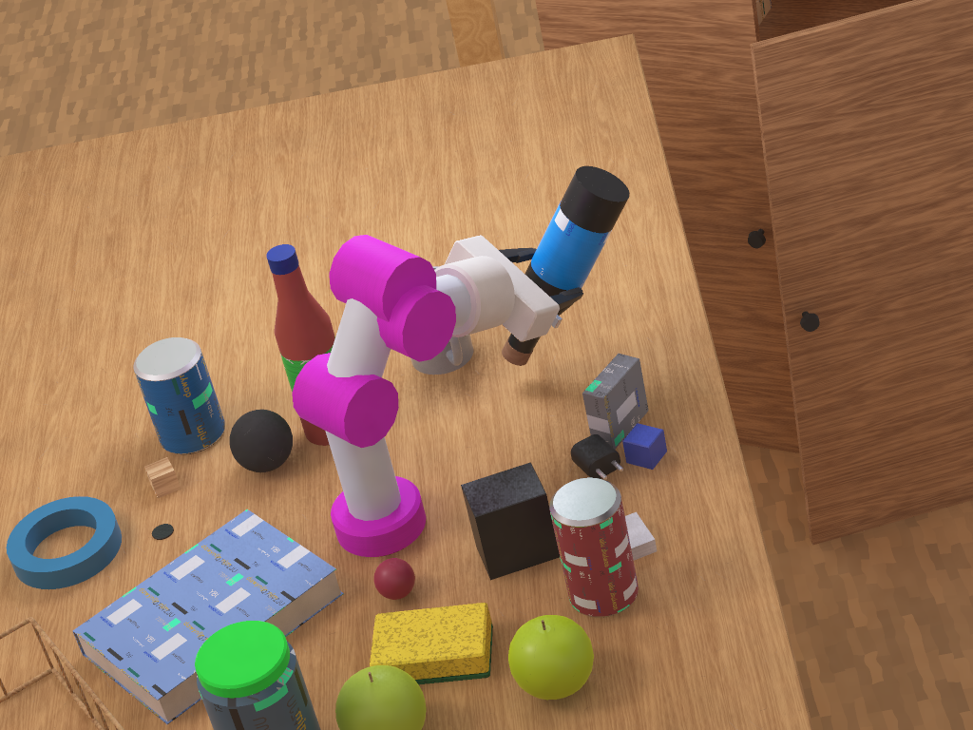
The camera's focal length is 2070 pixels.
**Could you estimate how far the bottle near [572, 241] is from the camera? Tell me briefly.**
2.10 m, roughly.

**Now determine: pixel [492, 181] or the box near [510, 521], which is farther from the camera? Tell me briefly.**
Farther: pixel [492, 181]

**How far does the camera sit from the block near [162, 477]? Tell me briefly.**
2.18 m or so.

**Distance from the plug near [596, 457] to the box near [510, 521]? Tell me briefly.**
Best guess: 0.15 m.

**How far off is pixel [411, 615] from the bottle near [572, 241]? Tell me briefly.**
Around 0.43 m, point to point.

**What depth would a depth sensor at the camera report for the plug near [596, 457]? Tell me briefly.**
The depth is 2.07 m.

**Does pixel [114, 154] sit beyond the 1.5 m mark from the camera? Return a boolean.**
true

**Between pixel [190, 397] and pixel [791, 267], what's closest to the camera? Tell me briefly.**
Pixel [190, 397], it seems.

